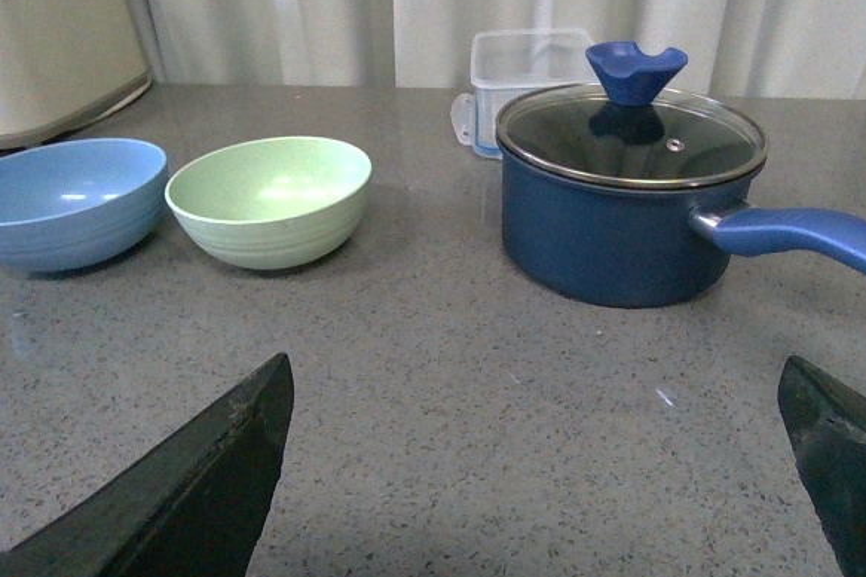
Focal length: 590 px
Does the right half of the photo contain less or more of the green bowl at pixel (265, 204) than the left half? less
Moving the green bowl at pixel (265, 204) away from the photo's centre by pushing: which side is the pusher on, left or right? right
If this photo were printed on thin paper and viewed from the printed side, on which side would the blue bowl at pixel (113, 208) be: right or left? left
